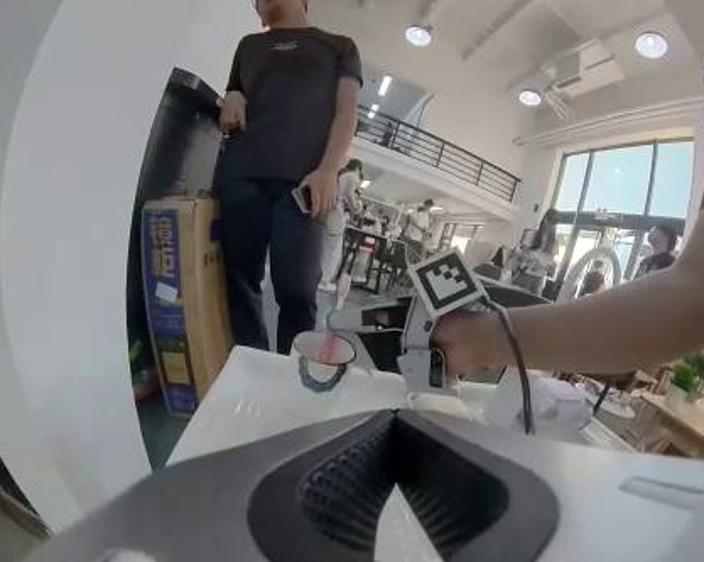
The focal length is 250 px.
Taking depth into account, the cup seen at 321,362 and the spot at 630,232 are 5.74 m apart.
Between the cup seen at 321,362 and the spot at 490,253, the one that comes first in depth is the cup seen at 321,362.
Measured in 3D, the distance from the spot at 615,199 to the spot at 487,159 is 3.10 m.
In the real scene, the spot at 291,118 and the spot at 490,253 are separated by 6.04 m, point to point.
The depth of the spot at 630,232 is 2.93 m.
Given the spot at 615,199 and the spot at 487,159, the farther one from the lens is the spot at 487,159.
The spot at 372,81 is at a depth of 4.83 m.
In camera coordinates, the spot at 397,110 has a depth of 5.19 m.
